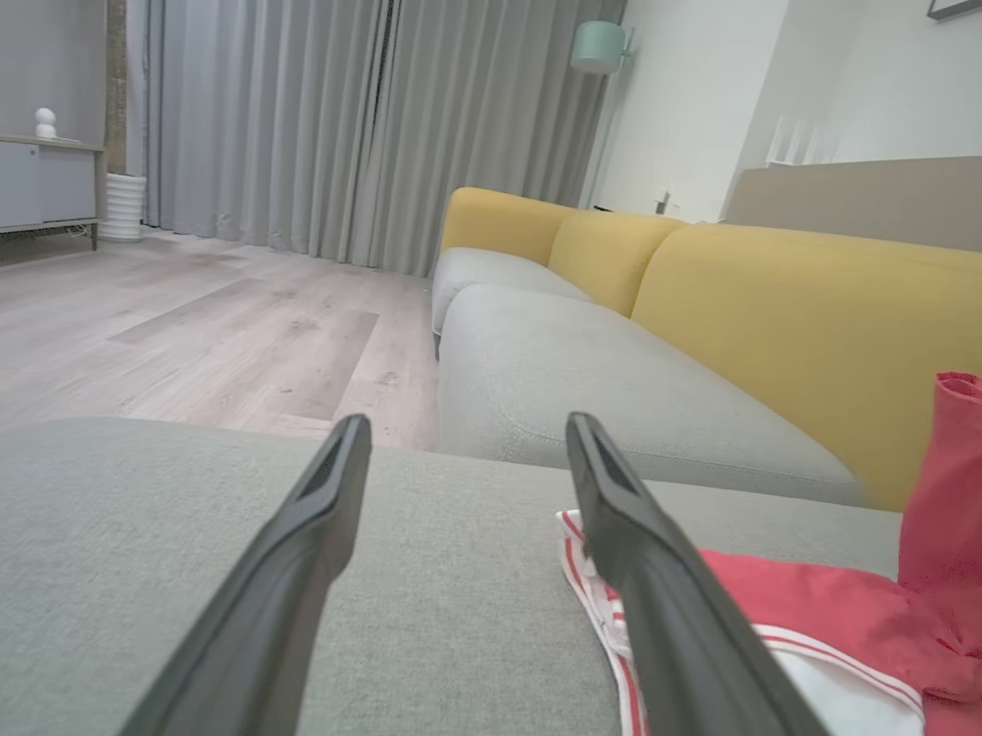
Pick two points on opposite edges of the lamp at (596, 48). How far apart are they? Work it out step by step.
Real size ~ 31.1 cm
Edges: (572, 48), (627, 48)
Size in the image = 627 - 572 = 55 px
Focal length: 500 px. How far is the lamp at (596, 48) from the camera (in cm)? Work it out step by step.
Depth = focal length * real size / size in the image = 500 * 31.1 / 55 = 282.7 cm
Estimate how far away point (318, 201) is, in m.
3.489
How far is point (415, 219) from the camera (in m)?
3.569
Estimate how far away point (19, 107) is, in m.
2.192
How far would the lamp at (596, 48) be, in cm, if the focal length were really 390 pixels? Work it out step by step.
Depth = focal length * real size / size in the image = 390 * 31.1 / 55 = 220.5 cm
